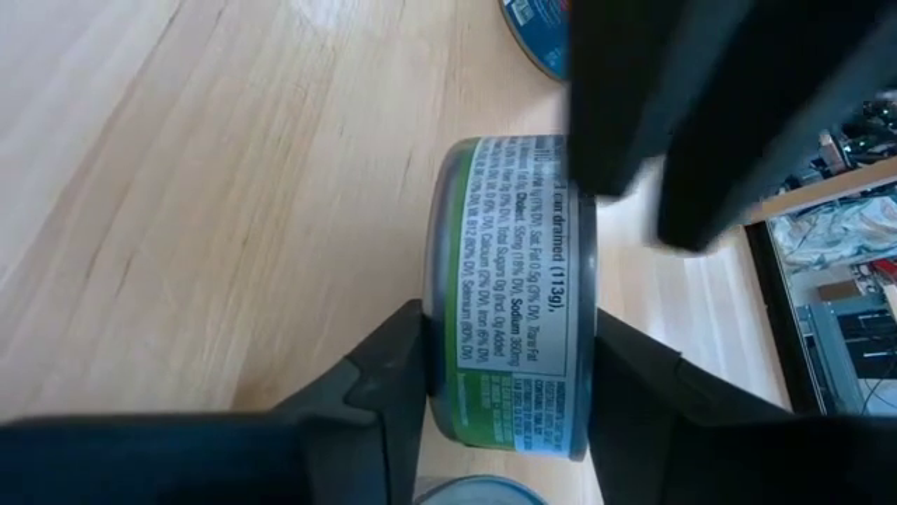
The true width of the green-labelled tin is 3.3 cm.
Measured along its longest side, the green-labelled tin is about 7.0 cm.
